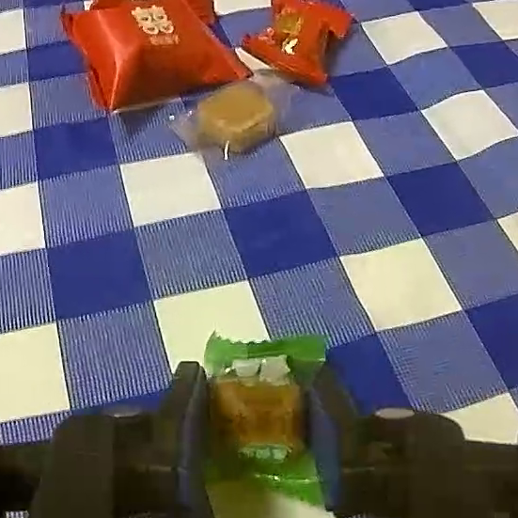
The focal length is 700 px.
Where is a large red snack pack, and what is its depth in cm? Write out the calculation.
Position in the image: (156, 51)
Opposite edges: (147, 4), (165, 99)
Span in pixels = √((165 − 147)² + (99 − 4)²) = 97 px
Real span ≈ 3.5 cm
Distance = focal length × real span / span in pixels = 700 × 3.5 / 97 = 25.3 cm
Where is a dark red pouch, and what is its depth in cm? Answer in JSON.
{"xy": [303, 34], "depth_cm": 25.8}
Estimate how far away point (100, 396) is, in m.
0.171
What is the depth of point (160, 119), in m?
0.243
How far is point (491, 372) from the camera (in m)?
0.176
